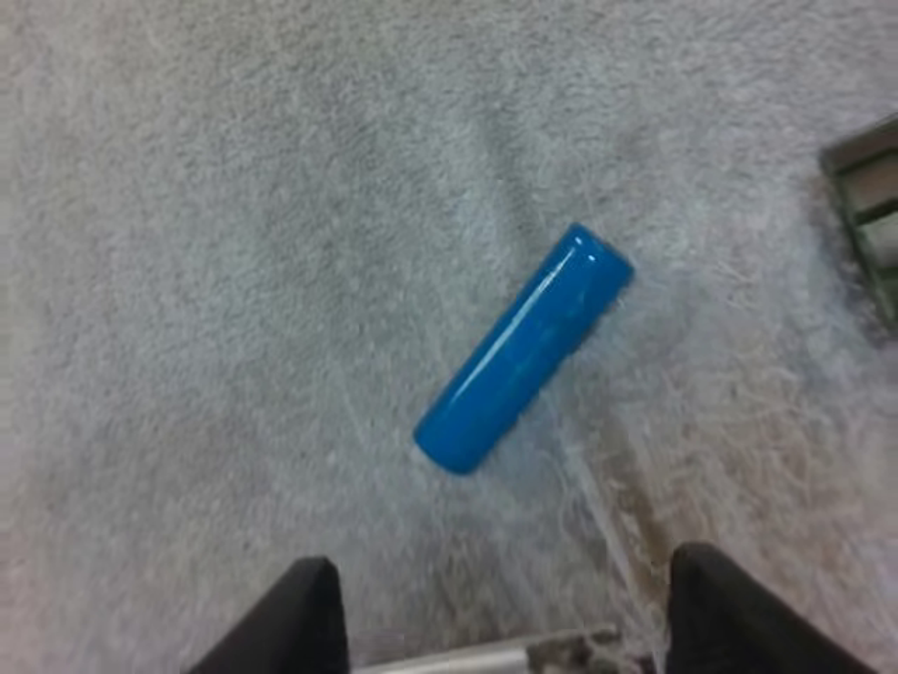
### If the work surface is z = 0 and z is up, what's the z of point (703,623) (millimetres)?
About 95 millimeters.

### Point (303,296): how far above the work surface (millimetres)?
About 0 millimeters.

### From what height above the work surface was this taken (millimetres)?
About 196 millimeters.

